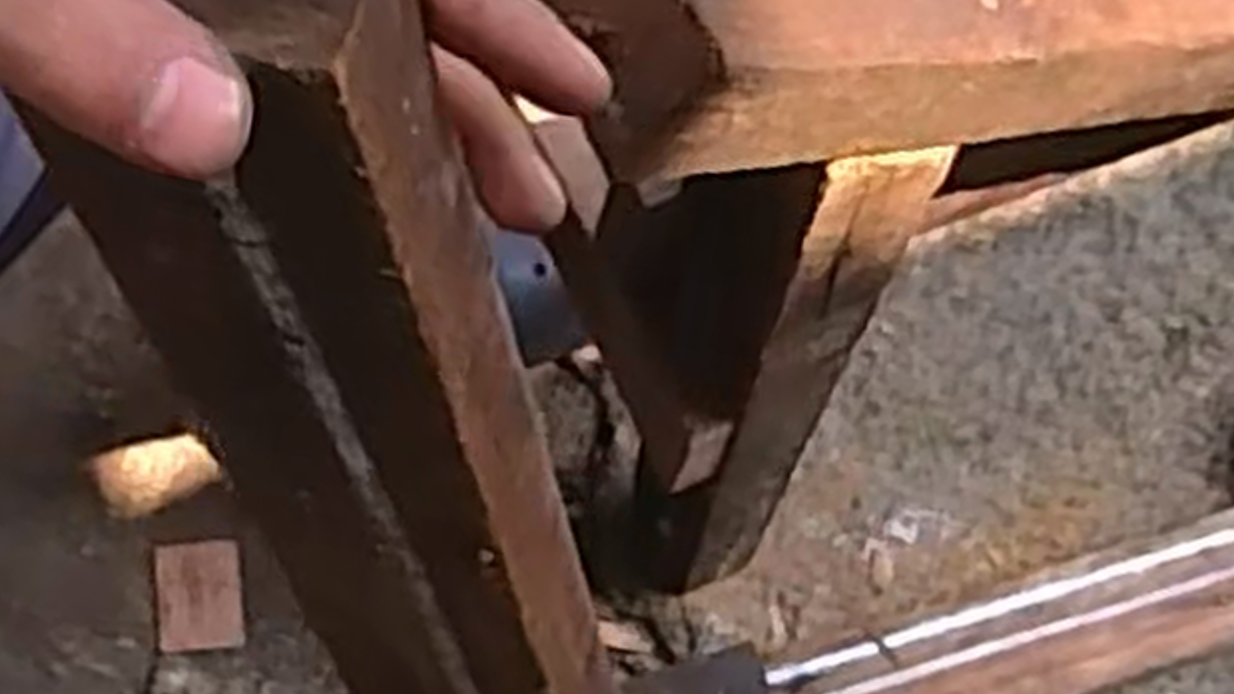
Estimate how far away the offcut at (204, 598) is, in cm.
79.8
